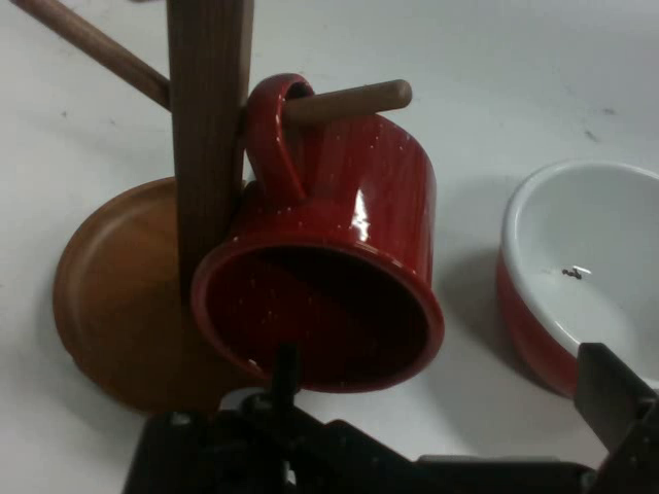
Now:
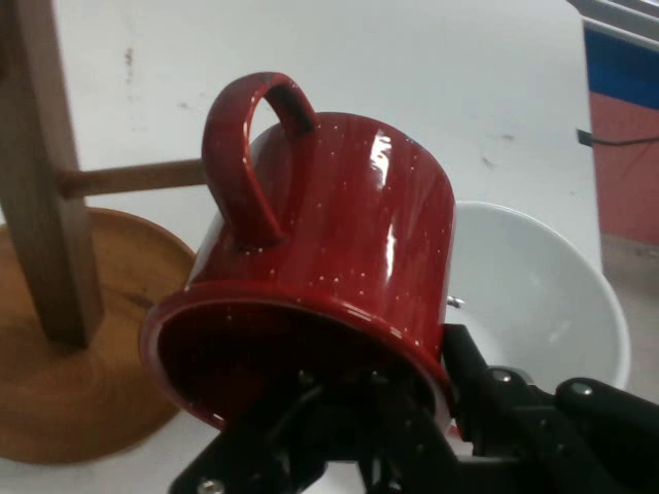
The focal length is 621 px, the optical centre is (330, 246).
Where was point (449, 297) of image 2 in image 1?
[569, 268]
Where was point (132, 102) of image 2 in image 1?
hidden
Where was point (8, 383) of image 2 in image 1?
[148, 344]
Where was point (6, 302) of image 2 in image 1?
[140, 267]
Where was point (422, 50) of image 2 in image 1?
[513, 29]
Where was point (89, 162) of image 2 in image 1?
hidden
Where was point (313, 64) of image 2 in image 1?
[407, 44]
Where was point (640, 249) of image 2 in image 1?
out of view
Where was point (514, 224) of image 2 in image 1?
[643, 188]
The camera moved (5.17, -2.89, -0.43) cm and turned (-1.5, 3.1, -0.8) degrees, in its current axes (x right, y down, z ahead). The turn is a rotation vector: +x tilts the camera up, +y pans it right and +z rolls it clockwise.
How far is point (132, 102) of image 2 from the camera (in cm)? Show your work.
Same point in image 1: hidden, so can't triangulate
Depth ≈ 45.3 cm
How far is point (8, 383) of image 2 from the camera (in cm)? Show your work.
Same point in image 1: (148, 344)
Lens distortion: small
Corrected for the turn = (148, 344) rotated by (1.5, -3.1, 0.8) degrees = (110, 326)
Shift in x = 110 - 8 = 102 px
Pixels from centre = 110 - 330 = -220 px
Depth = (focal length * move right - pixels from centre * move ahead) / shift = (621 * 5.17 - (-220) * (-0.43)) / 102 = (3210.57 - 94.6) / 102 = 3115.97 / 102 = 30.5 cm
